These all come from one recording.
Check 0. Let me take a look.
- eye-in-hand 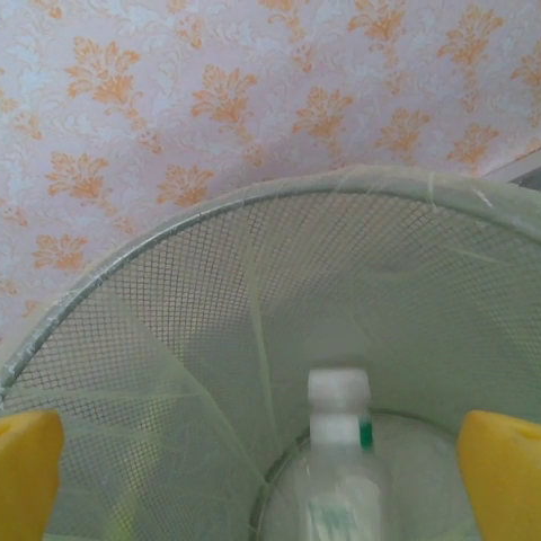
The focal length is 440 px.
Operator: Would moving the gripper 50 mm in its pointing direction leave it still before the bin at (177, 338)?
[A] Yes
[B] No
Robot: [A]
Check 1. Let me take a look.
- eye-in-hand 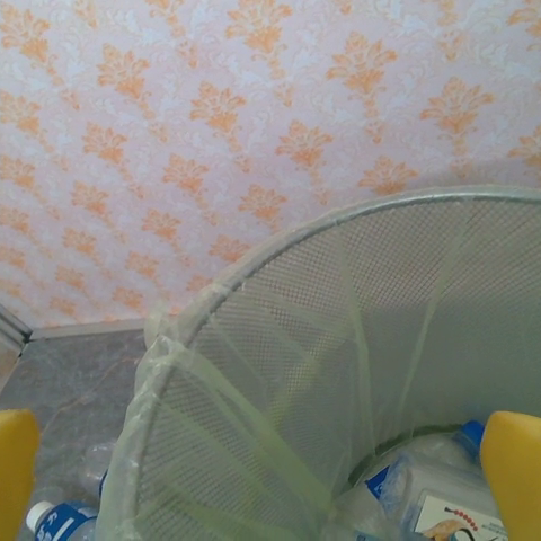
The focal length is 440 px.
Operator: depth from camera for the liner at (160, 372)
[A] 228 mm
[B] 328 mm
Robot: [A]
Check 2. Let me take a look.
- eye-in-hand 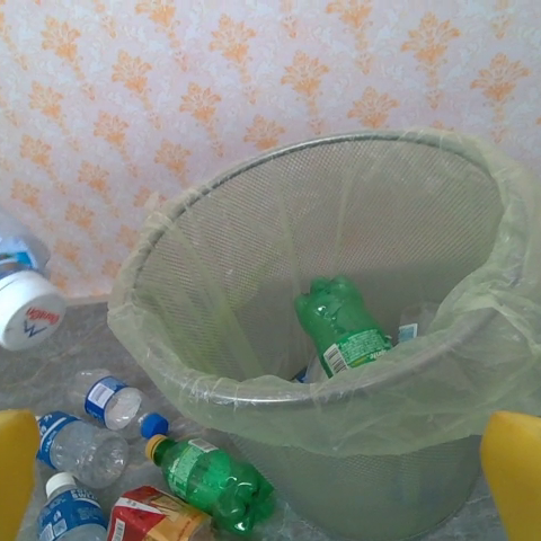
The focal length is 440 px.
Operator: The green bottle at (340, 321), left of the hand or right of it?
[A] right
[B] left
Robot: [A]
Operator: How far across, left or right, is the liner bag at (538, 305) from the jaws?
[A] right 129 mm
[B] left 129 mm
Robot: [A]
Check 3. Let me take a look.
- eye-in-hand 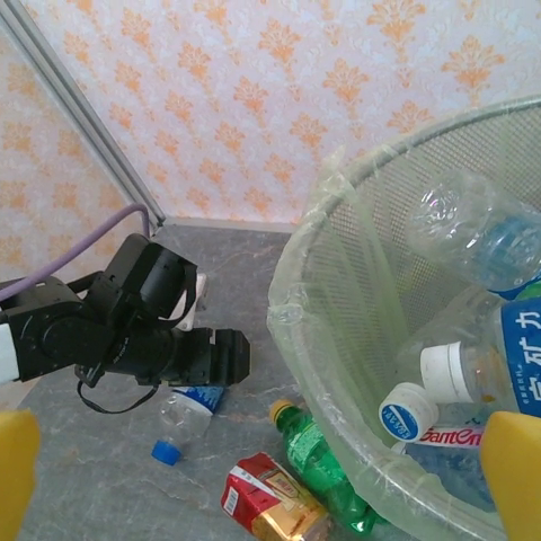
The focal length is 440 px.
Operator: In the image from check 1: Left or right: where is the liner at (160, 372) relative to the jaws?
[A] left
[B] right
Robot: [A]
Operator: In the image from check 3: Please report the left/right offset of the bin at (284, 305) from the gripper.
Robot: right 12 mm
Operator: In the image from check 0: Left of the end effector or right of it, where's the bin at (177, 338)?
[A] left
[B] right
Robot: [A]
